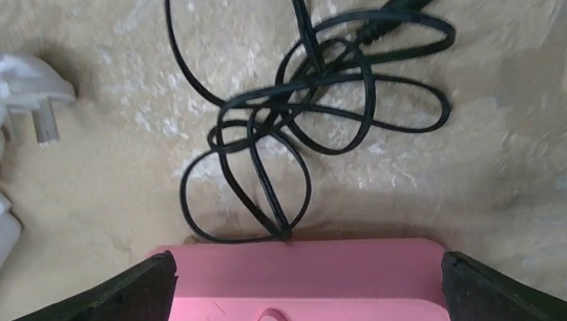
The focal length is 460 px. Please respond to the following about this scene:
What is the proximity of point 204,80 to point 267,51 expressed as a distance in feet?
0.10

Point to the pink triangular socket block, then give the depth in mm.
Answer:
(302, 311), 159 mm

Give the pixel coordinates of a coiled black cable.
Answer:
(313, 91)

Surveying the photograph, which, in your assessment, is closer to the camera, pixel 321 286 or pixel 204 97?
pixel 321 286

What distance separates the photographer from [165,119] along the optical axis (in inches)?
7.83

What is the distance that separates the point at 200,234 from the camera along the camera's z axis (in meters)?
0.22

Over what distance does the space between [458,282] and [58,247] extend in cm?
24.4

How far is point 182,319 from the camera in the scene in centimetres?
17.9

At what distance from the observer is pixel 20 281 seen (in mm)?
324

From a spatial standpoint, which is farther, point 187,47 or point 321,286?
point 187,47

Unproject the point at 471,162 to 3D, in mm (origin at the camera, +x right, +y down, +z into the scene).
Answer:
(64, 0, 150)

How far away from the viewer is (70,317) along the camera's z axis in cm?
8.8

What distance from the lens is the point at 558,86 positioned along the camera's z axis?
129 mm

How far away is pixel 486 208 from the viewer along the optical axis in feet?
0.51

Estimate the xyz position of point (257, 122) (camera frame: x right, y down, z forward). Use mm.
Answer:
(-9, -13, 163)

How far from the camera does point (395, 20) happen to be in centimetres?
13.3

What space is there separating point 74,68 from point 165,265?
0.384 feet

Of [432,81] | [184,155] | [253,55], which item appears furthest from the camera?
[184,155]

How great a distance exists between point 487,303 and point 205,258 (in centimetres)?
11.4
